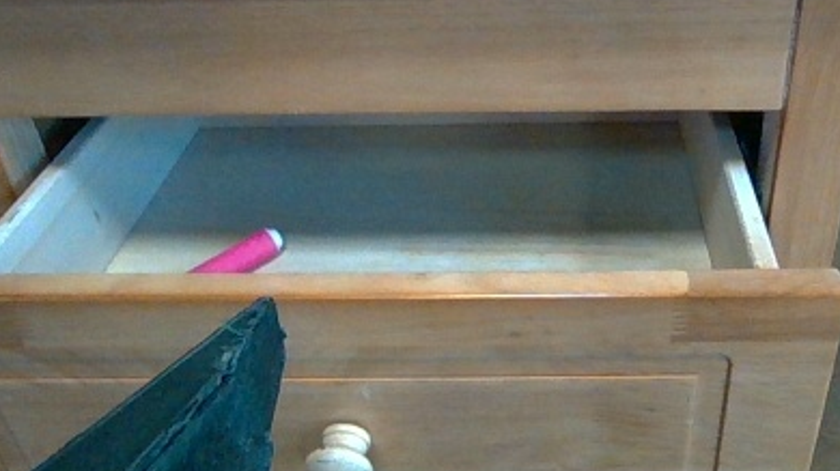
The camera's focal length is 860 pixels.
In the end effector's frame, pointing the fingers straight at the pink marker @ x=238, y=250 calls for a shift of 0.182m left and 0.228m down.
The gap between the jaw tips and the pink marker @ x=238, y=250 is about 0.420m.
